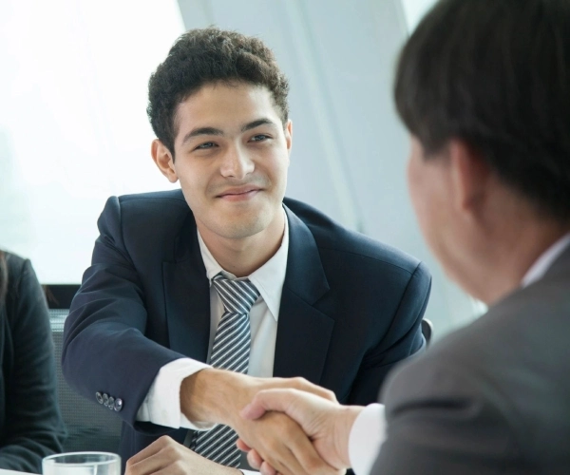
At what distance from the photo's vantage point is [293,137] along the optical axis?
12.4ft

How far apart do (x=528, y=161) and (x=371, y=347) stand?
4.68 feet

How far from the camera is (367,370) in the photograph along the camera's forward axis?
2207mm

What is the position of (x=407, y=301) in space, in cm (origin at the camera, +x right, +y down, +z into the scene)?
(33, 17, 223)

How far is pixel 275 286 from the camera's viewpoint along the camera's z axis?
7.34 ft

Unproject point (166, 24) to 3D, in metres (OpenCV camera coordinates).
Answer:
(-0.57, -1.02, 3.93)

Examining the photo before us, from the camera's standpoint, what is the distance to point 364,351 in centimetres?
216

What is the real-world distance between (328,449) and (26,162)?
310cm

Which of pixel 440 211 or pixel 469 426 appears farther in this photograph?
pixel 440 211

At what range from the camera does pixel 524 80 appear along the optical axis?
78 centimetres

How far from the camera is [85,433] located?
2.36 m

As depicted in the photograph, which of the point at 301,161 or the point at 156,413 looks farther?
the point at 301,161

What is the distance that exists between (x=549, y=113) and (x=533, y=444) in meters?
0.32

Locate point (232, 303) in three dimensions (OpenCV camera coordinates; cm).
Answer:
(-14, 18, 218)

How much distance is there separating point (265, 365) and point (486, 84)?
148 centimetres

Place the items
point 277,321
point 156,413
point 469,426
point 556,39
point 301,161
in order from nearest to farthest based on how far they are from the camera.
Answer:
point 469,426, point 556,39, point 156,413, point 277,321, point 301,161

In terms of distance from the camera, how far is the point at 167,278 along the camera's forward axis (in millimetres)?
2254

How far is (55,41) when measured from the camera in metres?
4.02

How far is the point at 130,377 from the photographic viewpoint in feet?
6.06

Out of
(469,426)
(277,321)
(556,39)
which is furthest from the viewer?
(277,321)

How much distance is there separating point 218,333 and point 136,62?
2182 mm

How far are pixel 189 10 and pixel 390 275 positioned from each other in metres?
1.99
